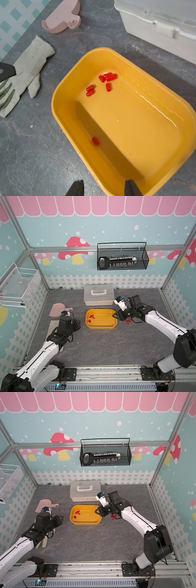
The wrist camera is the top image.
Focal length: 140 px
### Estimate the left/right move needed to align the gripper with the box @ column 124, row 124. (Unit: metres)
0.040 m right

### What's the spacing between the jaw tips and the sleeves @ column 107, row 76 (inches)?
9.9 in

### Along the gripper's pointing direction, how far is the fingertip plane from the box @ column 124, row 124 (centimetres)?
17.3 cm

